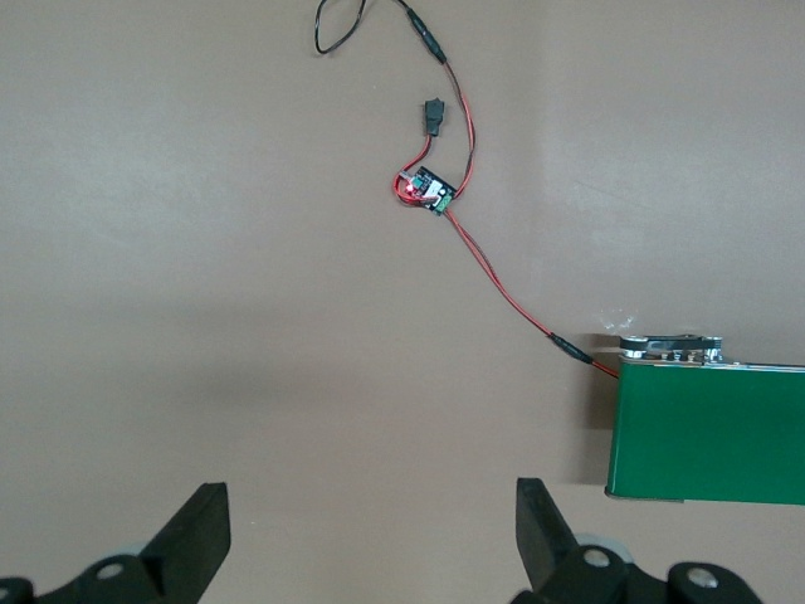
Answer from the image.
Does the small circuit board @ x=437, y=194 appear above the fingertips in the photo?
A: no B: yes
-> B
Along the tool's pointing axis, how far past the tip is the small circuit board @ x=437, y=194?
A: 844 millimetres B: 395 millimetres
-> B
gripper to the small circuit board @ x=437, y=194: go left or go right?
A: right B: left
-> A
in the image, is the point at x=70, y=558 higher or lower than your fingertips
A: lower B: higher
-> A
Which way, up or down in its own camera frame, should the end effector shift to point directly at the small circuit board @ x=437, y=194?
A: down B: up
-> B
